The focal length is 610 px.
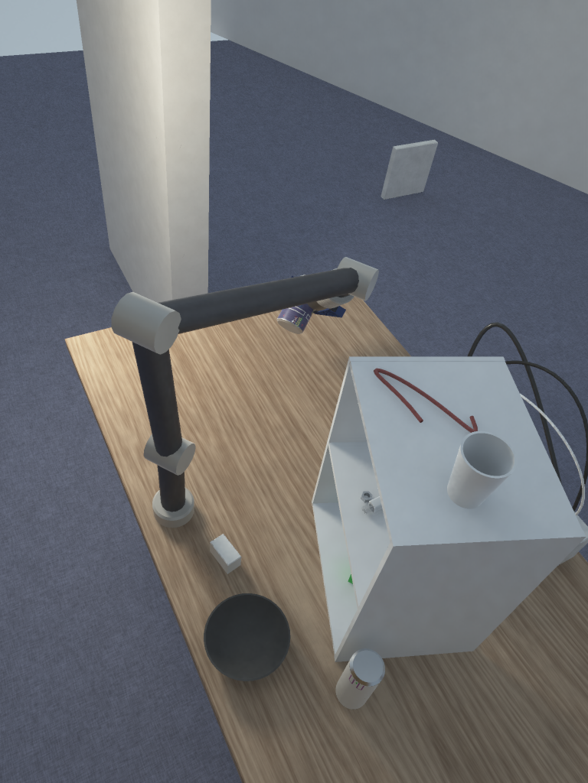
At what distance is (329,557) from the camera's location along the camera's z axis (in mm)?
1139

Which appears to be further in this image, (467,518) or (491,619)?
(491,619)

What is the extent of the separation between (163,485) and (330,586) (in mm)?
350

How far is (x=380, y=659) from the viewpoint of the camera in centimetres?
90.5

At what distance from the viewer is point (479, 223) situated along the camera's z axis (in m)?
3.49

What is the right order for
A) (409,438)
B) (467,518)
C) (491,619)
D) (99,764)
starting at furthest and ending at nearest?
1. (99,764)
2. (491,619)
3. (409,438)
4. (467,518)

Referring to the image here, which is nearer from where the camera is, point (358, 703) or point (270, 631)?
point (358, 703)

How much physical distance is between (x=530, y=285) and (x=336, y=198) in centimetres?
117.4

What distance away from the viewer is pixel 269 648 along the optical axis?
3.353 ft

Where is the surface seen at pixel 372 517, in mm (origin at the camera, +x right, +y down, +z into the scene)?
(125, 200, 971)

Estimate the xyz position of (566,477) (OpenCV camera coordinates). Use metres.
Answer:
(1.051, 0.332, 2.353)

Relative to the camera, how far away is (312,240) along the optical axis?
3.19m

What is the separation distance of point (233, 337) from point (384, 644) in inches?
31.87

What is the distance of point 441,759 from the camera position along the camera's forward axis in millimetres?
947

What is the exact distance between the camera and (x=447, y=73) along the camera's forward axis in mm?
3976

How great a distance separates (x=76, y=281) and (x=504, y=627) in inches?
92.68

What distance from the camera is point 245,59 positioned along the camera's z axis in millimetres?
4653

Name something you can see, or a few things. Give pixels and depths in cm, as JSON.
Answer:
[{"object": "block", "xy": [225, 553], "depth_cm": 109.1}, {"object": "bowl", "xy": [246, 637], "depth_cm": 103.2}]
